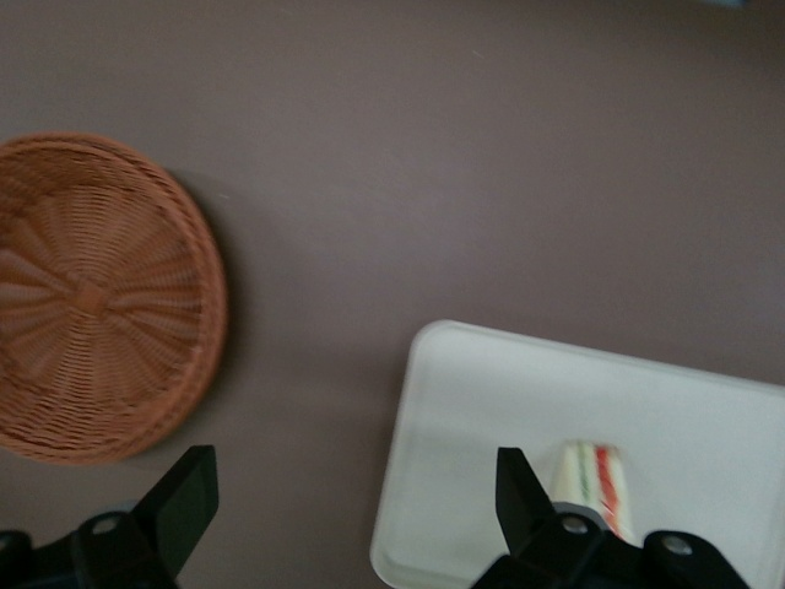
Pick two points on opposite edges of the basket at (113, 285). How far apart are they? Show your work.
Real span ≈ 27.6 cm
Opposite edges: (113, 141), (113, 459)
Span in pixels = 459 - 141 = 318 px
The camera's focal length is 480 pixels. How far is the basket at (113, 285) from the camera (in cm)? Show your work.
Distance from the camera = focal length * real span / span in pixels = 480 * 27.6 / 318 = 41.7 cm
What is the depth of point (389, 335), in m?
0.457
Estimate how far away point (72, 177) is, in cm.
44.2
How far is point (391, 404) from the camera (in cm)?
46.0
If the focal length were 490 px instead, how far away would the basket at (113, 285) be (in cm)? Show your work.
Distance from the camera = focal length * real span / span in pixels = 490 * 27.6 / 318 = 42.5 cm
